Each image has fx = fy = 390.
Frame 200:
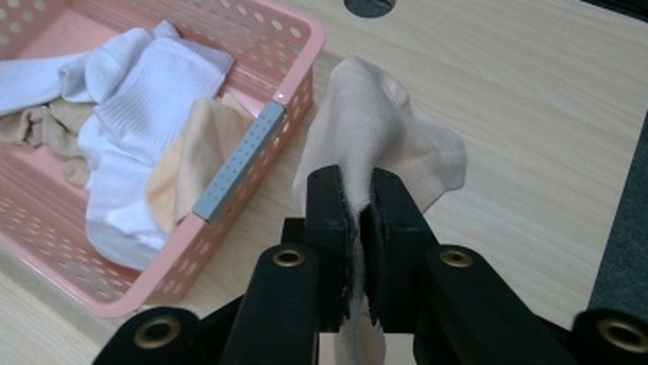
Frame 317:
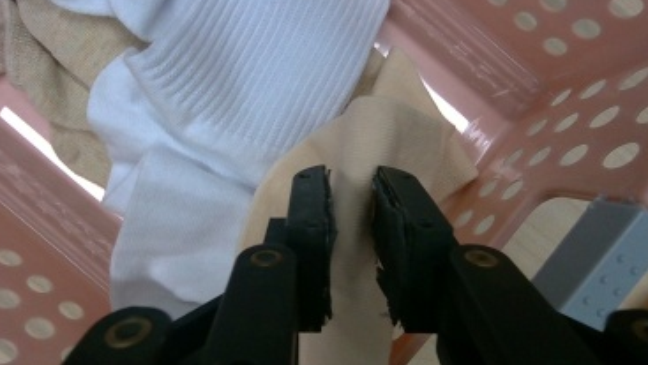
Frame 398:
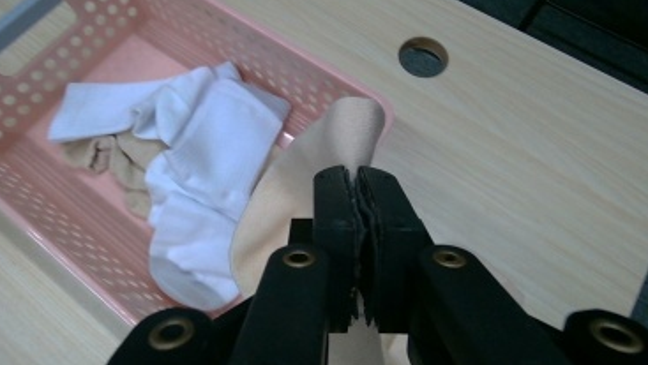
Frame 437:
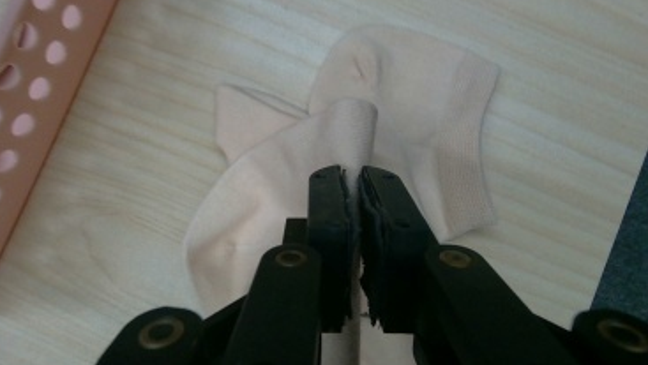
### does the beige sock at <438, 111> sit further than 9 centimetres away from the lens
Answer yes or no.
Yes.

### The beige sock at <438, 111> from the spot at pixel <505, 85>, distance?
Approx. 3 centimetres.

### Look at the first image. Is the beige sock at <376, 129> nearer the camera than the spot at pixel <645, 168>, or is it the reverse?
The beige sock at <376, 129>.

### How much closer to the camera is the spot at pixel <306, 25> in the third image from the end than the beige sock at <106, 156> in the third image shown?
18 centimetres.

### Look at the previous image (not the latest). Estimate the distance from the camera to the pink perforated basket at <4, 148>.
Approx. 33 centimetres.

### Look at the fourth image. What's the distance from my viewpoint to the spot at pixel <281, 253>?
Approx. 8 centimetres.

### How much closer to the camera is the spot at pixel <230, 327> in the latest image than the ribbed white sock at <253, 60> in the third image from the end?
7 centimetres.

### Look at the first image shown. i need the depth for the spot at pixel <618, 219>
Approx. 96 centimetres.

